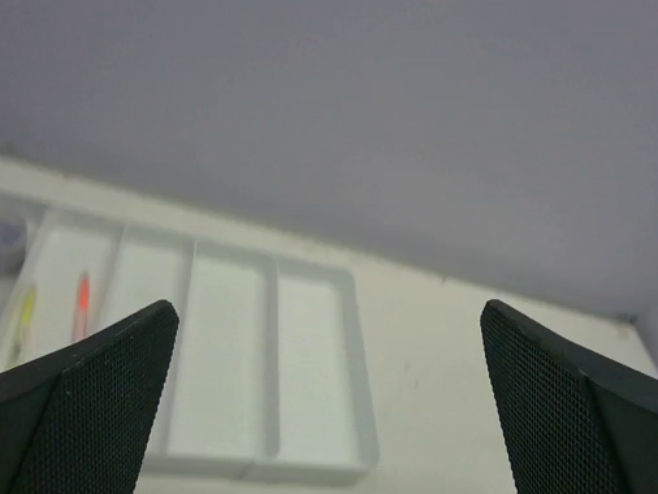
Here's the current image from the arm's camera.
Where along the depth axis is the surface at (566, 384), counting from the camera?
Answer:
0.098m
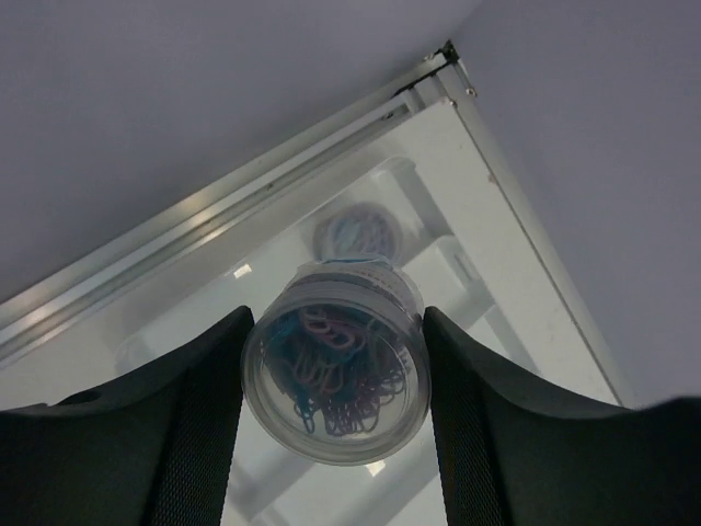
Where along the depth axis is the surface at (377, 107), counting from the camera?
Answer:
0.403m
